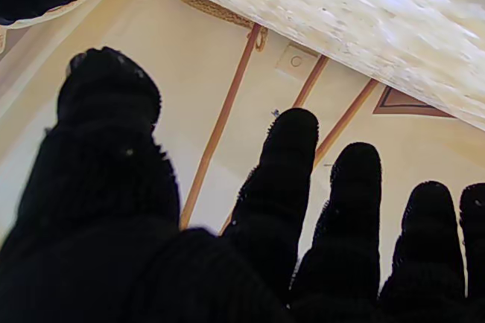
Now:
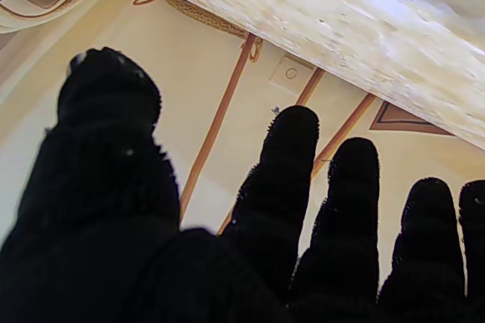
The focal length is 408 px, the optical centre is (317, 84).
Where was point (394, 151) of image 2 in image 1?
[397, 135]
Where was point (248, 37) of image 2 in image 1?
[253, 27]
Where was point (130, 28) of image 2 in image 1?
[139, 21]
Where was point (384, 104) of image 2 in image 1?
[386, 89]
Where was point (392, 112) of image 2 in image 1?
[395, 96]
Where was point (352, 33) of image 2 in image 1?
[353, 20]
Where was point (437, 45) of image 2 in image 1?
[433, 30]
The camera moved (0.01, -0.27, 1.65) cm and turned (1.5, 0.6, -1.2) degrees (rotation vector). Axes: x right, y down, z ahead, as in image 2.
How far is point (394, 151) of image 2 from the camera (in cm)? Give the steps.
Match in image 1: (397, 135)
Lens distortion: small
With the camera's turn undone = (397, 135) rotated by (-1.5, -0.6, 1.2) degrees = (392, 147)
Parallax in y = 147 - 151 = -4 px, too small to triangulate
Depth ≈ 46.0 cm
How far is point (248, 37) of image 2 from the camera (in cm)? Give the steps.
Match in image 1: (253, 27)
Lens distortion: small
With the camera's turn undone = (253, 27) rotated by (-1.5, -0.6, 1.2) degrees = (250, 36)
Parallax in x = 250 - 248 = 2 px, too small to triangulate
Depth ≈ 53.9 cm
